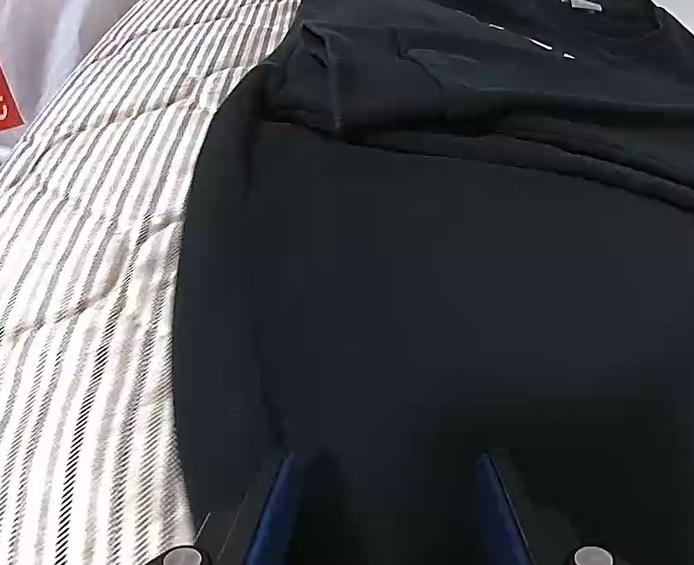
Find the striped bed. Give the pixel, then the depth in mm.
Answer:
[43, 285], 166 mm

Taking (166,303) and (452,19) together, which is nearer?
(166,303)

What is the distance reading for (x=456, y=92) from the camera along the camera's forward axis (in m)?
0.235

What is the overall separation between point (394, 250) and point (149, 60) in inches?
9.08

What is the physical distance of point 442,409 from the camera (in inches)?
5.53

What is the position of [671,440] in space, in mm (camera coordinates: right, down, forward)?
(104, 49, 137)

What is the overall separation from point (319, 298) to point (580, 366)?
0.286 ft

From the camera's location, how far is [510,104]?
0.240 metres

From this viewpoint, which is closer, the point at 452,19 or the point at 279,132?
the point at 279,132

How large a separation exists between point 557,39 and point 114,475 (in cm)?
44.4

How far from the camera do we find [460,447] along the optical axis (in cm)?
13.3

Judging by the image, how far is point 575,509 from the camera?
0.122 m

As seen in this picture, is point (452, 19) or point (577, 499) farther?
point (452, 19)

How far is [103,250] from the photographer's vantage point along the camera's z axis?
0.181 m

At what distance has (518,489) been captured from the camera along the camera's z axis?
0.093 m

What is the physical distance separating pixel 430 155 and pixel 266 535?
18.3 cm

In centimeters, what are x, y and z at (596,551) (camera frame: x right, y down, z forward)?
(4.1, 4.4, 7.0)

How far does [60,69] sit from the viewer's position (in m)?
0.386

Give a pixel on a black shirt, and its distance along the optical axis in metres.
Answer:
(522, 293), 0.175 metres
